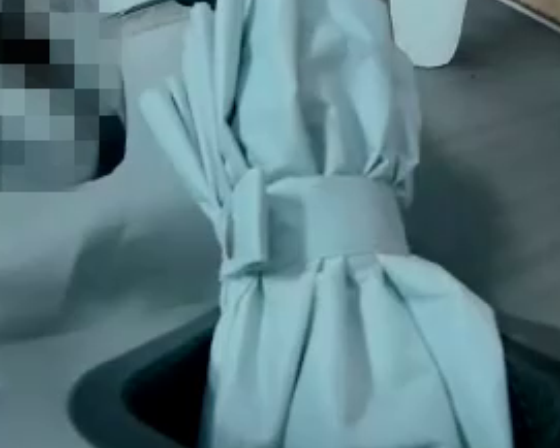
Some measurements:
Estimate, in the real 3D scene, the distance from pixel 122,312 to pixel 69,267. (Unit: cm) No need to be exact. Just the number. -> 8
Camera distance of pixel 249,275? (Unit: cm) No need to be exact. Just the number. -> 8
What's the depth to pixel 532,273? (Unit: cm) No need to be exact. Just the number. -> 14
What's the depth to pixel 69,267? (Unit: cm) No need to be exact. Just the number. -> 24
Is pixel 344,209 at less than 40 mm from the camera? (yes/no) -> no
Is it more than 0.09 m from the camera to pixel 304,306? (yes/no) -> no
